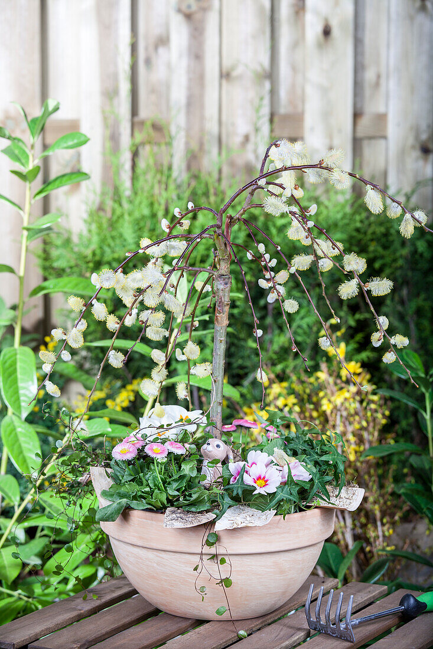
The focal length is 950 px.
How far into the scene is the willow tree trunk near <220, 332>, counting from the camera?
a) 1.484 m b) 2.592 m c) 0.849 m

a

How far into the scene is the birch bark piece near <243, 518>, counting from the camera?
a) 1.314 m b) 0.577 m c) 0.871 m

a

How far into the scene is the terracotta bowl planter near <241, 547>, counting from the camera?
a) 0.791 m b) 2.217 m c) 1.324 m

c

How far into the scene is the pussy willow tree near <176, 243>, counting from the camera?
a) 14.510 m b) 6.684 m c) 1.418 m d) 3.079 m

c

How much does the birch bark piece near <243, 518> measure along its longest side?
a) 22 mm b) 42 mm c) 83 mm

c

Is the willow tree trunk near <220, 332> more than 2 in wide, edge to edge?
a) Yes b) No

b

